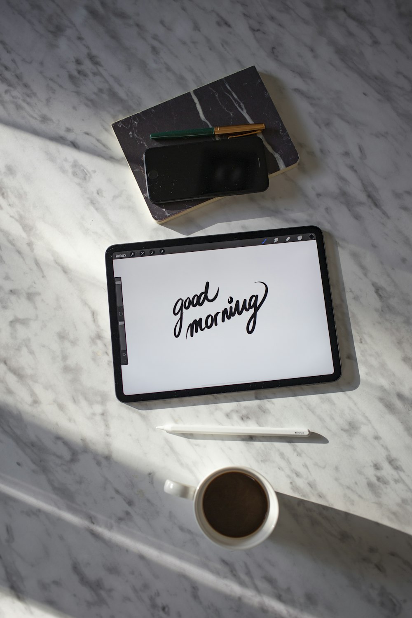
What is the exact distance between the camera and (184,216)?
730 millimetres

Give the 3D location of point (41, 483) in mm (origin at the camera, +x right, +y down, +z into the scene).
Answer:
(-264, 281, 687)

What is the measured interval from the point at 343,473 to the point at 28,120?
80cm

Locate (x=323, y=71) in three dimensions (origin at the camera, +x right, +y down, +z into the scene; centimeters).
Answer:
(21, -42, 76)

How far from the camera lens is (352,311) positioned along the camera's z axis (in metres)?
0.72

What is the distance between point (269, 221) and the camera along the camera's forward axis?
2.41 ft

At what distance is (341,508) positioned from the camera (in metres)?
0.68

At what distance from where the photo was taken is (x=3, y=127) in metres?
0.75

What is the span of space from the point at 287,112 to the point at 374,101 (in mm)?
157

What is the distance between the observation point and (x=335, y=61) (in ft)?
2.50

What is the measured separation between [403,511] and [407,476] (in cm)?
5

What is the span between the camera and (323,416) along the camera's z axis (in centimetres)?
70

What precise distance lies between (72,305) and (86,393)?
149 millimetres

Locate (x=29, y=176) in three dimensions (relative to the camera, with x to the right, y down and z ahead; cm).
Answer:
(-30, -23, 74)

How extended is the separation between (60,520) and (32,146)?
2.06ft

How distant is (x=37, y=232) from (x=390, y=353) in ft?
2.07

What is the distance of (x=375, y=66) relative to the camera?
76 cm

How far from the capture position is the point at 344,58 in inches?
30.0
